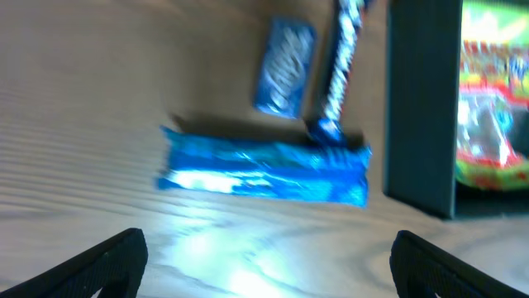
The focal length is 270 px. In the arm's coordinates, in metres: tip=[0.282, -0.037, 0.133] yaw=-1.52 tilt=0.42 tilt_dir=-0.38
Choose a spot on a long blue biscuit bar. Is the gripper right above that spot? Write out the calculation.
Long blue biscuit bar: at (273, 170)
Where the gripper would land: (238, 182)
Gap right in the picture ≈ 0.025 m
Gap up in the picture ≈ 0.009 m
Picture right, in the arm's axes = (cos(yaw), sin(yaw)) = (cos(-1.52), sin(-1.52)) = (0.051, -0.999)
Picture up, in the arm's axes = (-sin(yaw), cos(yaw)) = (0.999, 0.051)
Move = gap right * picture right + gap up * picture up = 0.025 * (0.051, -0.999) + 0.009 * (0.999, 0.051) = (0.010, -0.025) m
Goal = tip + move = (0.282, -0.037) + (0.010, -0.025) = (0.292, -0.062) m
Length of the move = sqrt(0.010^2 + (-0.025)^2) = 0.027 m
Lined up (within 0.02 m)? 0.027 >= 0.02, so no
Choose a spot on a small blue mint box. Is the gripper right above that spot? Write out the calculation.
Small blue mint box: at (287, 61)
Where the gripper would land: (238, 182)
Gap right in the picture ≈ 0.041 m
Gap up in the picture ≈ 0.095 m
Picture right, in the arm's axes = (cos(yaw), sin(yaw)) = (cos(-1.52), sin(-1.52)) = (0.051, -0.999)
Picture up, in the arm's axes = (-sin(yaw), cos(yaw)) = (0.999, 0.051)
Move = gap right * picture right + gap up * picture up = 0.041 * (0.051, -0.999) + 0.095 * (0.999, 0.051) = (0.097, -0.036) m
Goal = tip + move = (0.282, -0.037) + (0.097, -0.036) = (0.379, -0.073) m
Length of the move = sqrt(0.097^2 + (-0.036)^2) = 0.103 m
Lined up (within 0.02 m)? 0.103 >= 0.02, so no
